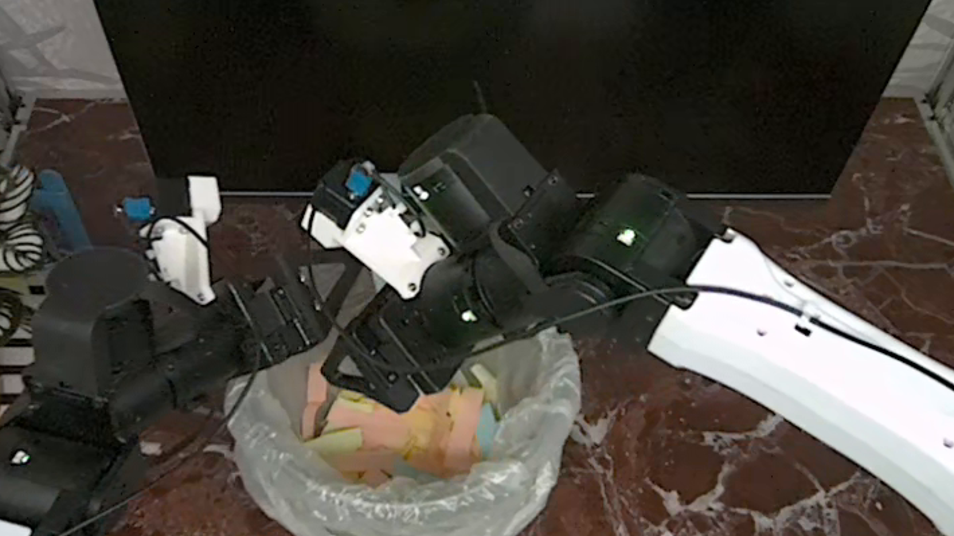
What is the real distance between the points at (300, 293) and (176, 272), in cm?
8.8
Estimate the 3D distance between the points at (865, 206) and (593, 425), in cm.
43.7
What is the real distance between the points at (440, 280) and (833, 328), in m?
0.232
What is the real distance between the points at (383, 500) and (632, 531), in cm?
35.4
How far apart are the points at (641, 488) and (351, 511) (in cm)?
38.5
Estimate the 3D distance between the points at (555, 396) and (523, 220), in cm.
19.3
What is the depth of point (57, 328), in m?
0.530
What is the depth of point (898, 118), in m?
1.218
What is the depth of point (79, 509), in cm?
53.1
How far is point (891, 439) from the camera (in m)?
0.458
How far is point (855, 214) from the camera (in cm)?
113.5
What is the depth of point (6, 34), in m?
1.189
